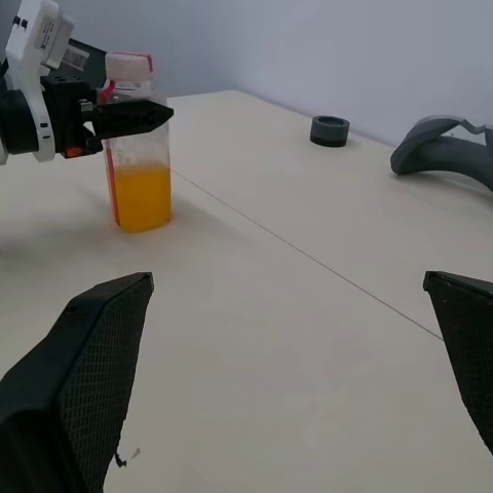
Please report the distance between the lens and the bottle. Use cm. Leave out the unit. 36.4
Please report the distance between the lens and the cap at (124, 67). Use cm. Leave out the unit. 31.2
Determine the length of the cap at (124, 67). Use cm. Leave out the unit. 3.5
